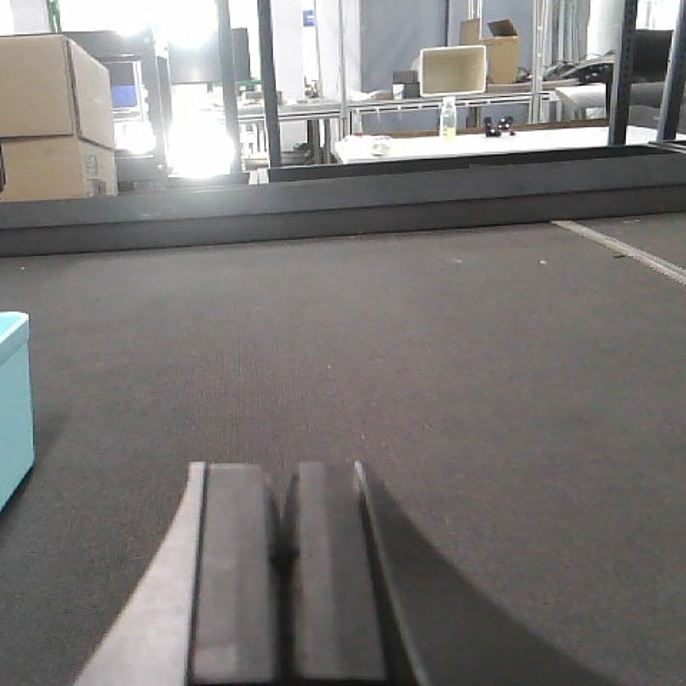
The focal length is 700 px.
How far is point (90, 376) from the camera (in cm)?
57.2
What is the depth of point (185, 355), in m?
0.603
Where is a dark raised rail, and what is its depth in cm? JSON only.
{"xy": [279, 206], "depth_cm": 96.9}
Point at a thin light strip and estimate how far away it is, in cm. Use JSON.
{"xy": [649, 260], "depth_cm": 79.7}
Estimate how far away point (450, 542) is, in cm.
35.7
